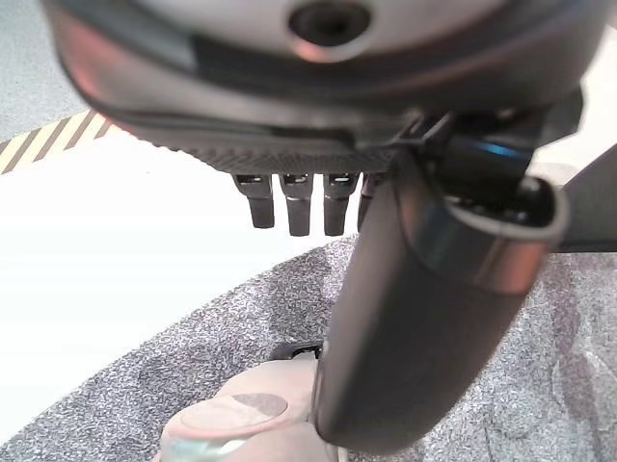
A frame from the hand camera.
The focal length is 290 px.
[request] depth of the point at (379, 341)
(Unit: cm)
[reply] Approximately 7.3 centimeters.
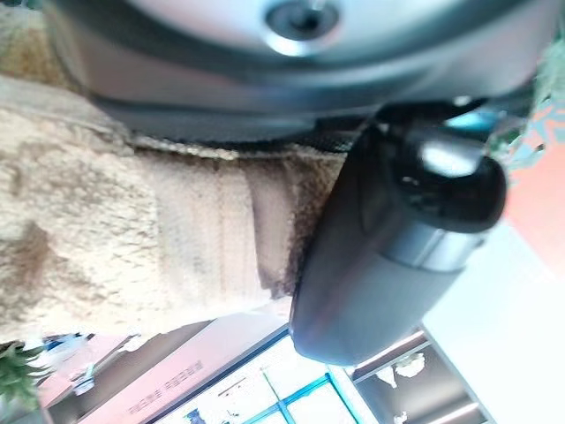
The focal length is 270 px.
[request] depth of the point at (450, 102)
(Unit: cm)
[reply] Approximately 5.3 centimeters.
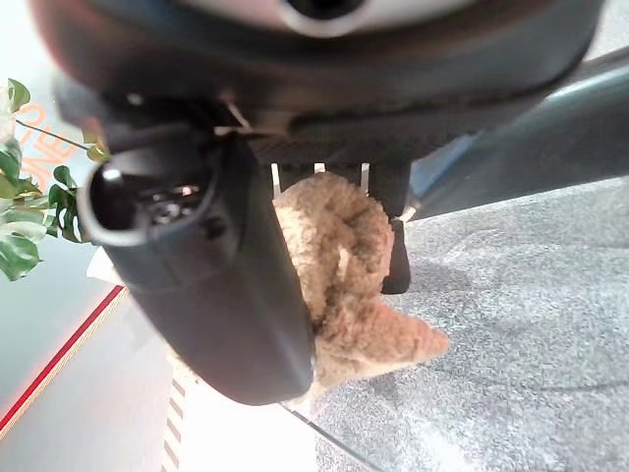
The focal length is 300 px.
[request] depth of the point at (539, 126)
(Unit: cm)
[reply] Approximately 19.7 centimeters.
